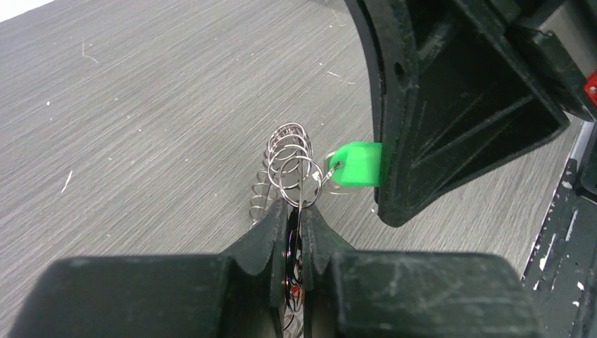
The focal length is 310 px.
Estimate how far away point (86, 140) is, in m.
0.319
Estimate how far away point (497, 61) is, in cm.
9.4
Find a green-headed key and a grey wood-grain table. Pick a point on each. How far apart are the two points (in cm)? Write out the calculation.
Green-headed key: at (360, 165), depth ≈ 13.2 cm
Grey wood-grain table: at (127, 105), depth ≈ 34.7 cm
Gap in the image plane ≈ 23.5 cm
Depth gap = 34.7 − 13.2 = 21.5 cm
Straight-line distance = √(gap in the image plane² + depth gap²) = √(23.5² + 21.5²) = 31.9 cm
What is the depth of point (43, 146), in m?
0.315
